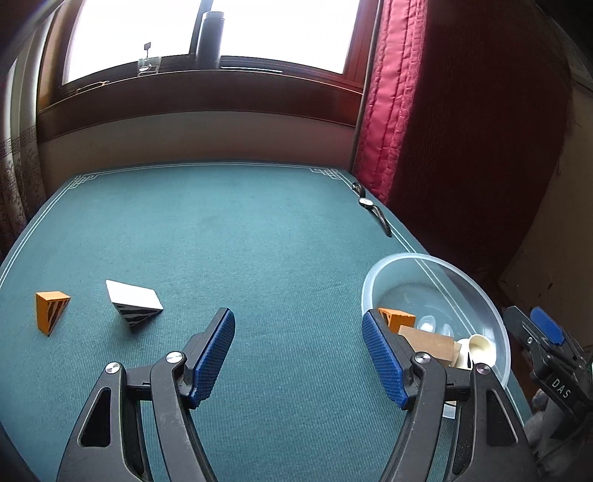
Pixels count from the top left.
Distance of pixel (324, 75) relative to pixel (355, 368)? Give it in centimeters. Approximately 76.5 centimeters
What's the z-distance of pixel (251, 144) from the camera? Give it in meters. Approximately 0.551 meters
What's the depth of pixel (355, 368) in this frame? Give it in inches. Approximately 7.4 inches
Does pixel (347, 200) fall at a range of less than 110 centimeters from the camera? Yes
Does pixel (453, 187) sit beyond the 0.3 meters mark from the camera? Yes
